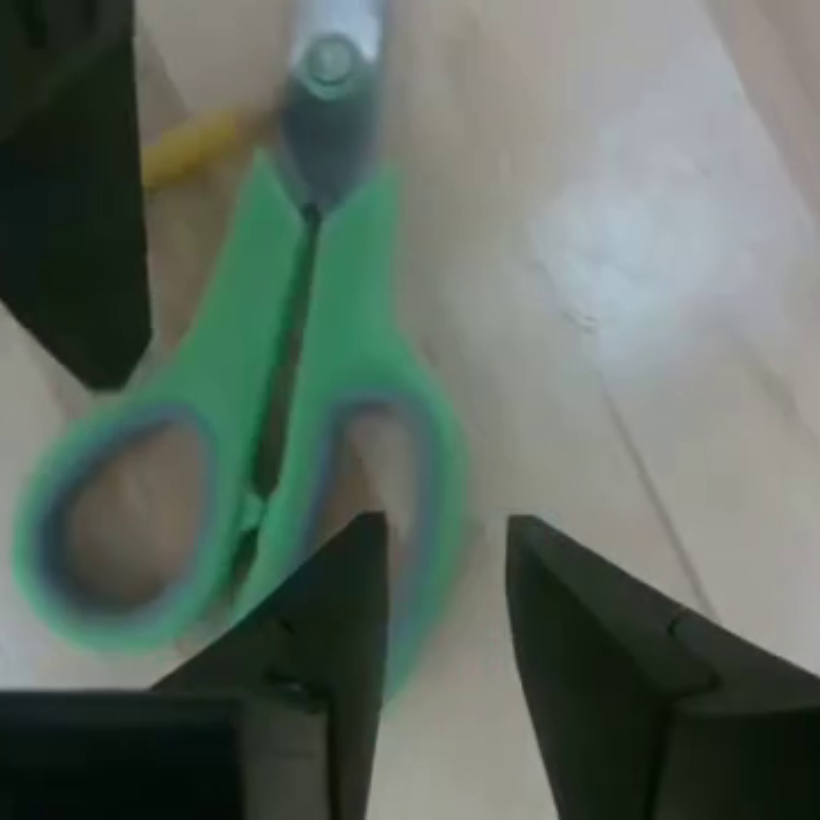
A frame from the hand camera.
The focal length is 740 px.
Is the gap between the fingertips and the green-handled scissors smaller than 7 centimetres? yes
